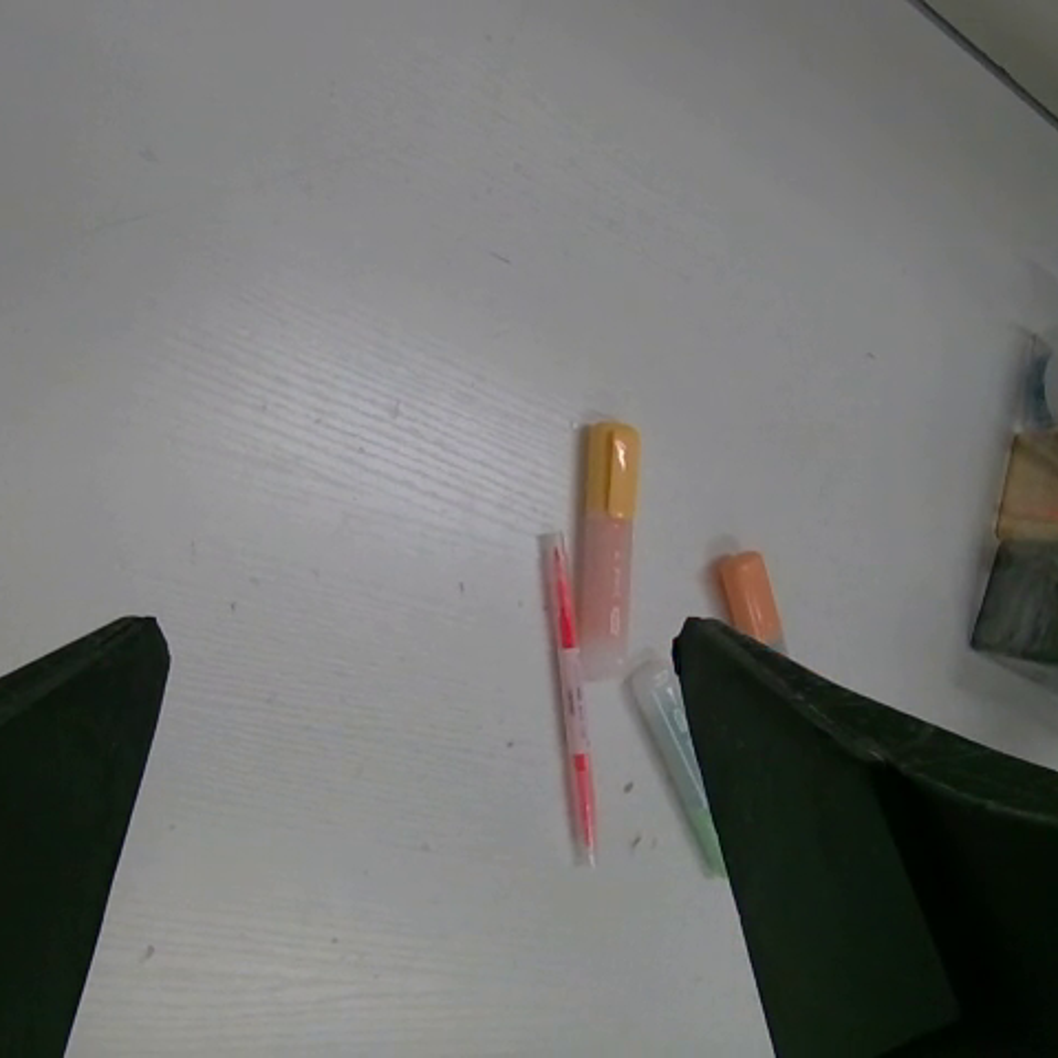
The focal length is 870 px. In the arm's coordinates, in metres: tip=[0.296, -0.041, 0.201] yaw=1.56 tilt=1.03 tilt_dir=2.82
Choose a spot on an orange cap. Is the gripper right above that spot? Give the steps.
Orange cap: at (613, 468)
Going straight down, the gripper lands at: (208, 616)
Offset right in the picture ~ 0.176 m
Offset up in the picture ~ 0.064 m
Picture right, in the arm's axes = (cos(yaw), sin(yaw)) = (cos(1.56), sin(1.56)) = (0.011, 1.000)
Picture up, in the arm's axes = (-sin(yaw), cos(yaw)) = (-1.000, 0.011)
Move = offset right * picture right + offset up * picture up = 0.176 * (0.011, 1.000) + 0.064 * (-1.000, 0.011) = (-0.062, 0.177) m
New position = tip + move = (0.296, -0.041) + (-0.062, 0.177) = (0.234, 0.136) m
Distance to move = sqrt((-0.062)**2 + 0.177**2) = 0.188 m
Lined up (within 0.02 m)? 0.188 >= 0.02, so no
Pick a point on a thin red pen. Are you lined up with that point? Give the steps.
Thin red pen: at (571, 706)
Going straight down, the gripper lands at: (208, 616)
Offset right in the picture ~ 0.160 m
Offset up in the picture ~ -0.043 m
Picture right, in the arm's axes = (cos(yaw), sin(yaw)) = (cos(1.56), sin(1.56)) = (0.011, 1.000)
Picture up, in the arm's axes = (-sin(yaw), cos(yaw)) = (-1.000, 0.011)
Move = offset right * picture right + offset up * picture up = 0.160 * (0.011, 1.000) + (-0.043) * (-1.000, 0.011) = (0.045, 0.160) m
New position = tip + move = (0.296, -0.041) + (0.045, 0.160) = (0.341, 0.119) m
Distance to move = sqrt(0.045**2 + 0.160**2) = 0.166 m
Lined up (within 0.02 m)? 0.166 >= 0.02, so no
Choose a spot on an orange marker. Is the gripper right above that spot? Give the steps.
Orange marker: at (748, 596)
Going straight down, the gripper lands at: (208, 616)
Offset right in the picture ~ 0.258 m
Offset up in the picture ~ 0.005 m
Picture right, in the arm's axes = (cos(yaw), sin(yaw)) = (cos(1.56), sin(1.56)) = (0.011, 1.000)
Picture up, in the arm's axes = (-sin(yaw), cos(yaw)) = (-1.000, 0.011)
Move = offset right * picture right + offset up * picture up = 0.258 * (0.011, 1.000) + 0.005 * (-1.000, 0.011) = (-0.002, 0.258) m
New position = tip + move = (0.296, -0.041) + (-0.002, 0.258) = (0.294, 0.217) m
Distance to move = sqrt((-0.002)**2 + 0.258**2) = 0.258 m
Lined up (within 0.02 m)? 0.258 >= 0.02, so no
